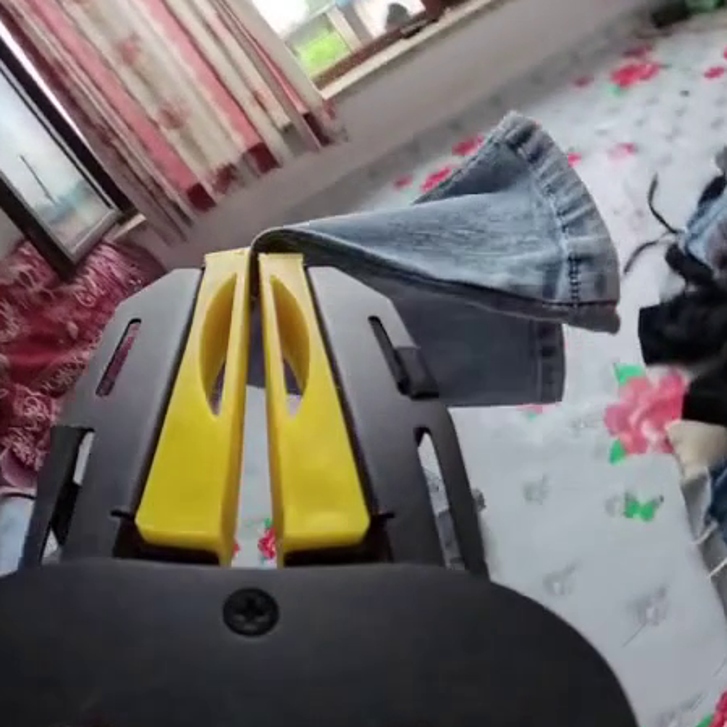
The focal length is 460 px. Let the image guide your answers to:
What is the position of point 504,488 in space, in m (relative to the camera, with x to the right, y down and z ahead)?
(0.216, 0.189, 0.692)

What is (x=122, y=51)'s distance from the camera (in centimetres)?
127.4

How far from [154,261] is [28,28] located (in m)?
1.209

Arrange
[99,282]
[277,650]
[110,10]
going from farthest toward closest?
[99,282], [110,10], [277,650]

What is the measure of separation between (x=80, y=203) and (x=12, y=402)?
1076 millimetres

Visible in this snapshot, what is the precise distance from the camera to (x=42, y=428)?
1.227 metres

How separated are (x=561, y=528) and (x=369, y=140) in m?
1.562

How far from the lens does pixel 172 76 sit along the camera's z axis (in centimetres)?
138.0

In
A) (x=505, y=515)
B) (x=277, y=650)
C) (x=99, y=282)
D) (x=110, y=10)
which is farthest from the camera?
(x=99, y=282)

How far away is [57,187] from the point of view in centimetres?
164.0

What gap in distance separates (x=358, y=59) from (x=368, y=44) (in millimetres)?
81

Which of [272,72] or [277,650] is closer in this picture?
[277,650]

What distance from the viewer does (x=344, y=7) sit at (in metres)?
1.540

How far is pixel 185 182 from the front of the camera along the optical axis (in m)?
1.667

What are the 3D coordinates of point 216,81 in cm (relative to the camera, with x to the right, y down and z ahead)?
(-51.4, -104.8, 142.9)

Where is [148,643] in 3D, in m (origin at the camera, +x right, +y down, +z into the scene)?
(-0.022, 0.034, 0.045)

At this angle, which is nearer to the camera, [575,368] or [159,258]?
[575,368]

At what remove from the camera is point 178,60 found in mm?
1345

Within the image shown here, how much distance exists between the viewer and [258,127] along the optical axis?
1.550 m

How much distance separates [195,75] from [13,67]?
900mm

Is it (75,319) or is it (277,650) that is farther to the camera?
(75,319)

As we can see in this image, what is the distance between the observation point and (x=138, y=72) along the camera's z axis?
1.339 m

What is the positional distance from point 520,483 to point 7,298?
1.742 meters
